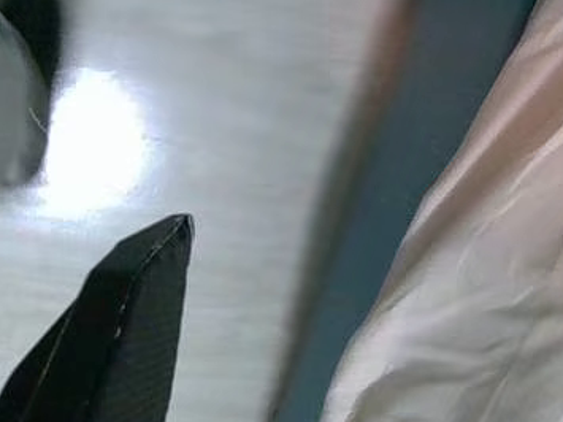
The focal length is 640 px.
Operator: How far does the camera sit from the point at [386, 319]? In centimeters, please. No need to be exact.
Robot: 40 cm
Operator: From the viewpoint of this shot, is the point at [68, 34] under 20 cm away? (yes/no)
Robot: no
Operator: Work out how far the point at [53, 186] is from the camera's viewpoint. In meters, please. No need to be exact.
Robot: 0.59 m
